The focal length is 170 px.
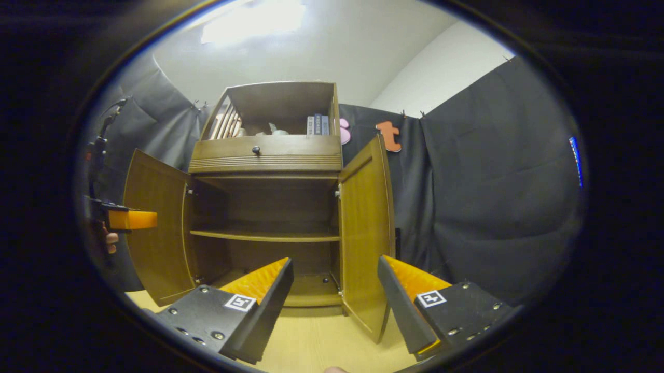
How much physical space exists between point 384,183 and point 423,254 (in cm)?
93.2

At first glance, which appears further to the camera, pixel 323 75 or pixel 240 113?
pixel 323 75

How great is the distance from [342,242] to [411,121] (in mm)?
1236

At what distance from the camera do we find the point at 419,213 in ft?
3.096

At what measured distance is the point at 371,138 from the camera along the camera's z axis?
3.439 feet

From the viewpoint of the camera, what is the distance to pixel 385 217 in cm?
25.4

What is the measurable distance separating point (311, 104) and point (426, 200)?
0.959 meters

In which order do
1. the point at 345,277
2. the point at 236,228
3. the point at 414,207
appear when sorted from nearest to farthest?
the point at 345,277 < the point at 236,228 < the point at 414,207

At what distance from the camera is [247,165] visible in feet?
1.563

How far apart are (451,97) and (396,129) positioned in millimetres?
608

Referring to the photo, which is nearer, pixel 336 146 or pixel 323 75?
pixel 336 146

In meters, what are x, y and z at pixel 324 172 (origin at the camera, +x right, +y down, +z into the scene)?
(-0.026, -0.065, 0.530)

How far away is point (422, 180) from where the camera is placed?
99.9 cm

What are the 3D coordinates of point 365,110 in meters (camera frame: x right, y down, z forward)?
(0.252, -0.698, 1.124)

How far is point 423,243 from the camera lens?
0.900m

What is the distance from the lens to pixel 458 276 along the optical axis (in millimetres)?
640

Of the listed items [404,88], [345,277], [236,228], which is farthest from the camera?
[404,88]

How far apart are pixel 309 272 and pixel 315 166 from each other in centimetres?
62.7

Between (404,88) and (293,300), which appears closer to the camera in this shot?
(293,300)

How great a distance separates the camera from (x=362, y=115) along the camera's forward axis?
110.5 centimetres

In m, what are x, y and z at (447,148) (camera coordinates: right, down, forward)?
(0.787, -0.329, 0.913)

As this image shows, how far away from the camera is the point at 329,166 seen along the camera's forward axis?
52.1cm

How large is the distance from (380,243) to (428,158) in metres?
1.079
